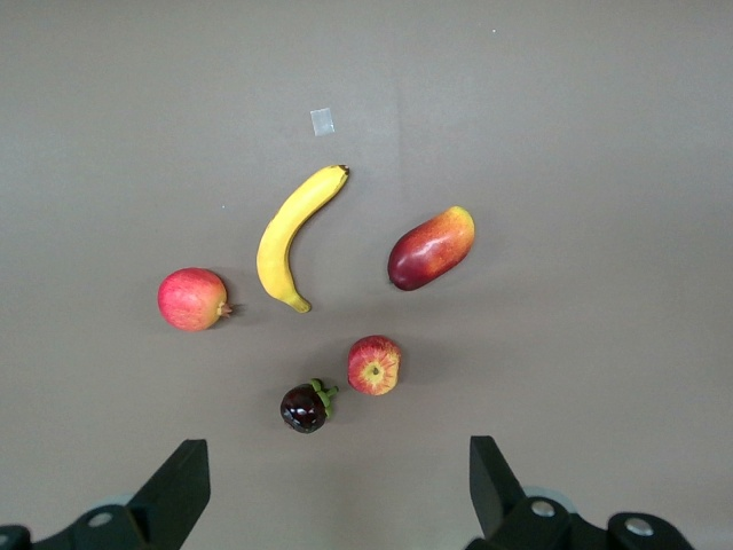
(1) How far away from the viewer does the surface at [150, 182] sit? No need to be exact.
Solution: 55 cm.
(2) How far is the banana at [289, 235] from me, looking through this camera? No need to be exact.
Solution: 53 cm.
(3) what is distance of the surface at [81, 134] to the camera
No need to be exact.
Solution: 54 cm.
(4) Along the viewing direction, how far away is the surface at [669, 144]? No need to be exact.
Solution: 54 cm.
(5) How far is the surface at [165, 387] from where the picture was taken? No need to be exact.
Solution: 60 cm.
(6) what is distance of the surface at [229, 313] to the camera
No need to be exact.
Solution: 58 cm.
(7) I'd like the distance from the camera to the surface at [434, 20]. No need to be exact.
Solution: 52 cm.
